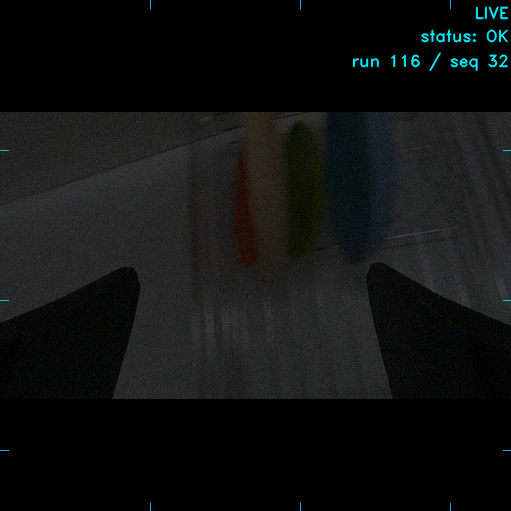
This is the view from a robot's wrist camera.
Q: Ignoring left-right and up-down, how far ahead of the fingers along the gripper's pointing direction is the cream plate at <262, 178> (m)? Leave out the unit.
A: 0.147
